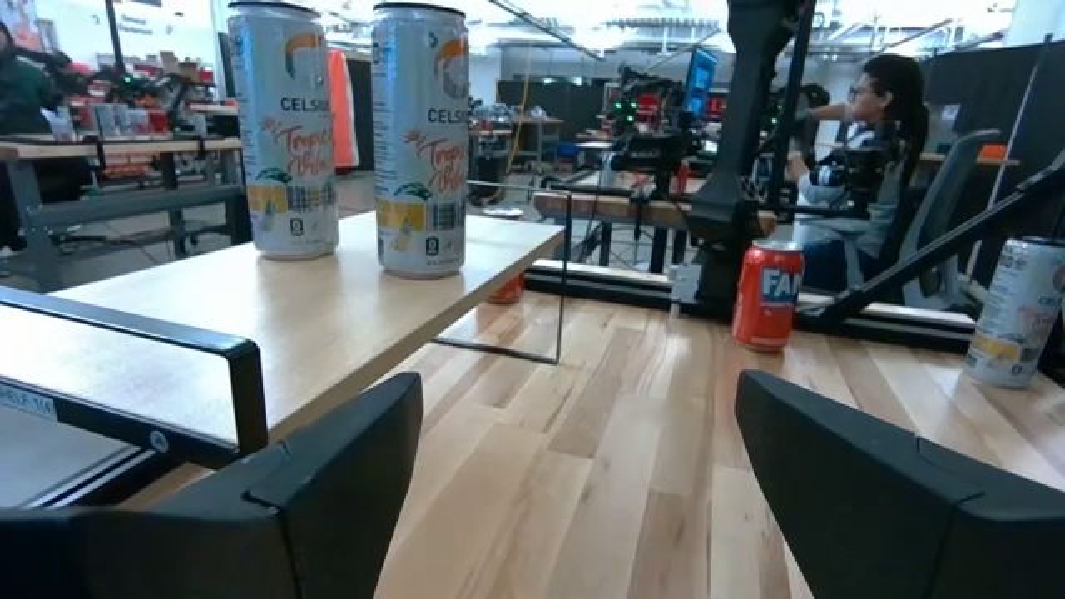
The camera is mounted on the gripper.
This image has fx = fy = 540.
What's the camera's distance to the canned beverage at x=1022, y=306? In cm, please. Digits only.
53.0
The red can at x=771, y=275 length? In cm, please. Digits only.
12.6
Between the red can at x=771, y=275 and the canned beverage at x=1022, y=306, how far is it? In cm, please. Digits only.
23.4
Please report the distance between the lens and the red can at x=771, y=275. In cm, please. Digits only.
61.2
